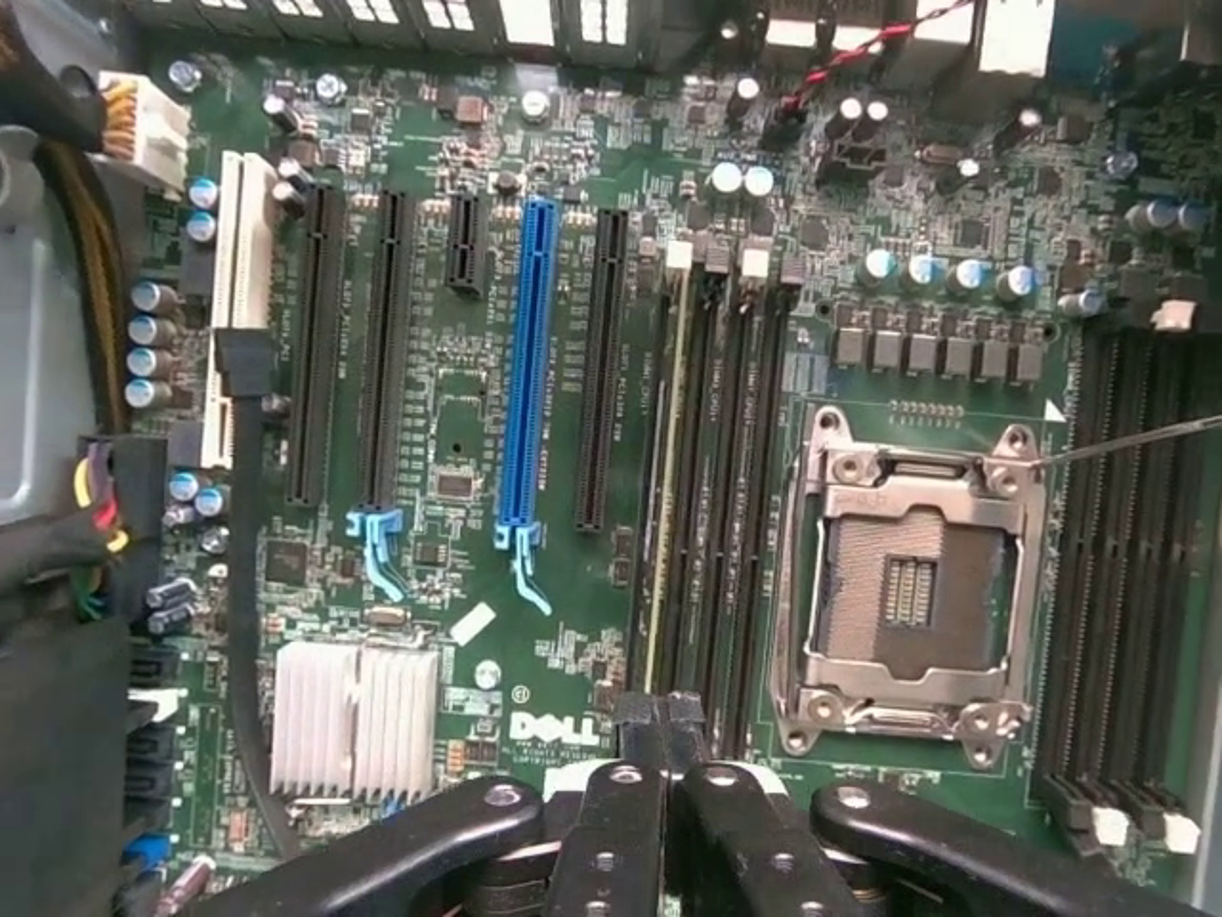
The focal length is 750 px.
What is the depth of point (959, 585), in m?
0.219
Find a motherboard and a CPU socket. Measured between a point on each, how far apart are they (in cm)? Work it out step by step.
Motherboard: pixel (604, 258), depth ≈ 20.8 cm
CPU socket: pixel (909, 545), depth ≈ 21.8 cm
Gap in the image plane ≈ 12.0 cm
Depth gap = 21.8 - 20.8 = 1.0 cm
Straight-line distance = √(gap in the image plane² + depth gap²) = √(12.0² + 1.0²) = 12.0 cm
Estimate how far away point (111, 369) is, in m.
0.210
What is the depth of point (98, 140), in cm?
17.3
